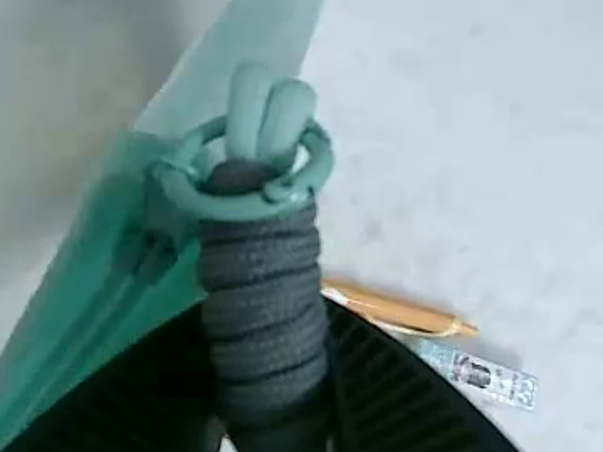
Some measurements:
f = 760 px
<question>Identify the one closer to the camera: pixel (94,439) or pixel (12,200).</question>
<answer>Pixel (94,439).</answer>
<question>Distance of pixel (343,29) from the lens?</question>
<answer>Approximately 37.0 cm.</answer>
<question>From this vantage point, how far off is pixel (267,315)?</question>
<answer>Approximately 11.0 cm.</answer>
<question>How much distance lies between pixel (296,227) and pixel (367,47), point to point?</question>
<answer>Approximately 27.6 cm.</answer>
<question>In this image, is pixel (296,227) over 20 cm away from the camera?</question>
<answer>No.</answer>
